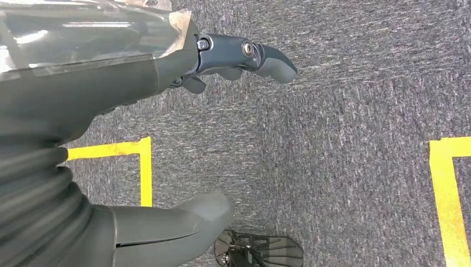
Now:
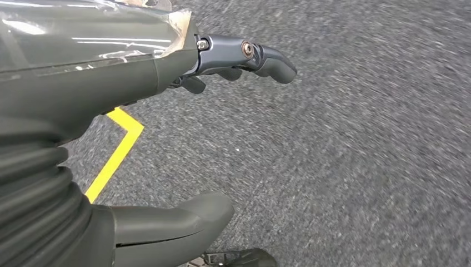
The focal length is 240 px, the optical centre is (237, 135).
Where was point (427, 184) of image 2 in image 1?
out of view
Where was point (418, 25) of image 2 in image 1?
out of view
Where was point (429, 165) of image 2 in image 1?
out of view
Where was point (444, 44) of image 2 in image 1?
out of view
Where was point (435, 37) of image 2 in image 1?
out of view
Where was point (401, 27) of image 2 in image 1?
out of view
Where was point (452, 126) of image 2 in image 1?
out of view
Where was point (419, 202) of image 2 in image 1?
out of view
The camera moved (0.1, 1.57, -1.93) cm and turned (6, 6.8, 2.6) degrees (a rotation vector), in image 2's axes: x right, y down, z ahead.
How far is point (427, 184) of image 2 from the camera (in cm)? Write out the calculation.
Same point in image 1: out of view, so can't triangulate
Depth by eye ~ 29.3 cm
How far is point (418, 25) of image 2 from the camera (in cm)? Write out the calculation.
Same point in image 1: out of view, so can't triangulate
Depth by eye ~ 31.0 cm
